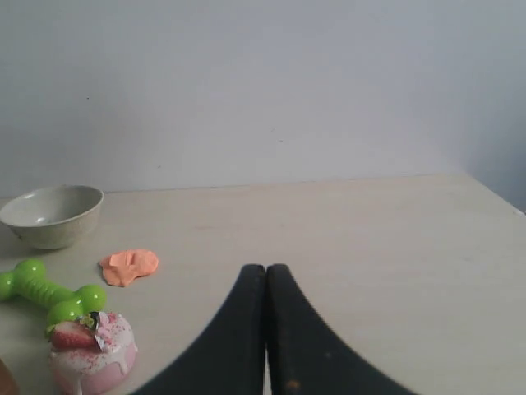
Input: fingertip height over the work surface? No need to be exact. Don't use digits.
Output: eight inches
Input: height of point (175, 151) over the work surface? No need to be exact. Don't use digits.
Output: three inches
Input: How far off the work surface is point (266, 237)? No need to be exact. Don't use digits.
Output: zero inches
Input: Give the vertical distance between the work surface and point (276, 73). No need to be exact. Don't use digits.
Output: eight inches
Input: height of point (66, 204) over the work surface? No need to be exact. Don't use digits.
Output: one inch
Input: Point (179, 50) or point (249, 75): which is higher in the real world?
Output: point (179, 50)
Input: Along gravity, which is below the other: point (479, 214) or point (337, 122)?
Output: point (479, 214)
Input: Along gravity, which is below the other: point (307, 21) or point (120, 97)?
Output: point (120, 97)
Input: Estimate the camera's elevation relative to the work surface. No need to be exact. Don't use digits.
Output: eleven inches
